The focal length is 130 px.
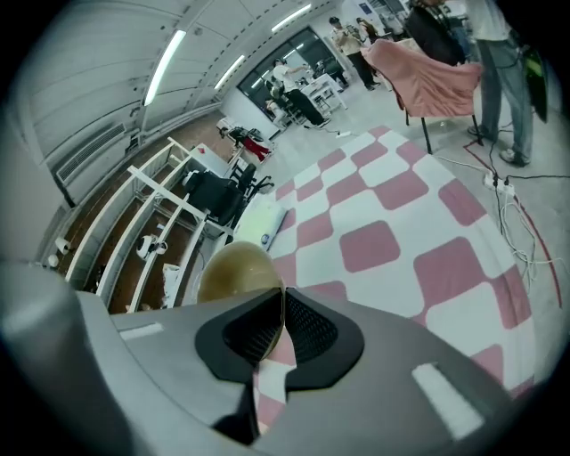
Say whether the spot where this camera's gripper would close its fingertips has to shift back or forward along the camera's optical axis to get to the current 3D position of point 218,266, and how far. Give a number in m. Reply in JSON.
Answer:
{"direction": "forward", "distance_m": 0.034}

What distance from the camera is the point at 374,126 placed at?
4.073ft

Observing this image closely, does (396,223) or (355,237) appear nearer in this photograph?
(396,223)

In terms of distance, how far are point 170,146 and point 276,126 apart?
12.281 ft

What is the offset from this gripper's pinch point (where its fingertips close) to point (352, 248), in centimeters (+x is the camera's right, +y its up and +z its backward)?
(11.3, 1.2, -9.2)

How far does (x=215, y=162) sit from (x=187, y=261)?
6.690 ft

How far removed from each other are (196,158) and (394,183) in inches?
115.25

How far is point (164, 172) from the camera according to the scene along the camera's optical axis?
205.7 cm

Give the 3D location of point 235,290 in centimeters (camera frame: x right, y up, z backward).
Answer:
(-6.1, -8.4, -14.7)

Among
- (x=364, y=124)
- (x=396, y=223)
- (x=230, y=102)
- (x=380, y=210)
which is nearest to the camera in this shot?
(x=396, y=223)

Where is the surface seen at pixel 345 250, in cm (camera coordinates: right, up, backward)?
(9.6, -4.6, -20.5)

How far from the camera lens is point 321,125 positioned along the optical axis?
231.0 centimetres

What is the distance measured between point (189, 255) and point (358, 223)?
2.05 m

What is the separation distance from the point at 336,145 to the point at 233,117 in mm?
4791

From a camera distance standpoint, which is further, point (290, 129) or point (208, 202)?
point (290, 129)

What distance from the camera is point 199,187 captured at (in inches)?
71.76

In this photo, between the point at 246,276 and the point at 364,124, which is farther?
the point at 364,124

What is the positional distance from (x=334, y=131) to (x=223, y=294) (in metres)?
2.43

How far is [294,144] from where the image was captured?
2722 millimetres

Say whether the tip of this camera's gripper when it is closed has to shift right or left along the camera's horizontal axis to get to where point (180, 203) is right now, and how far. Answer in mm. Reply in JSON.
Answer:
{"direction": "left", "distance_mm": 1541}

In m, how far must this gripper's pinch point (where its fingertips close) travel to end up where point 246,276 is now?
0.06

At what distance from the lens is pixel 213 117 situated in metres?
3.72

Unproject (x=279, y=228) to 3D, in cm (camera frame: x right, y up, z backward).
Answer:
(-1.7, -1.7, -35.6)

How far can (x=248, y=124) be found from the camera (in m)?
4.42

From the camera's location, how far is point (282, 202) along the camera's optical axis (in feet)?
1.35

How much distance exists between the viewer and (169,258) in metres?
1.75

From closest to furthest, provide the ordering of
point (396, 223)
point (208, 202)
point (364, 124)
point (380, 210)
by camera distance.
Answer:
point (396, 223) < point (380, 210) < point (364, 124) < point (208, 202)
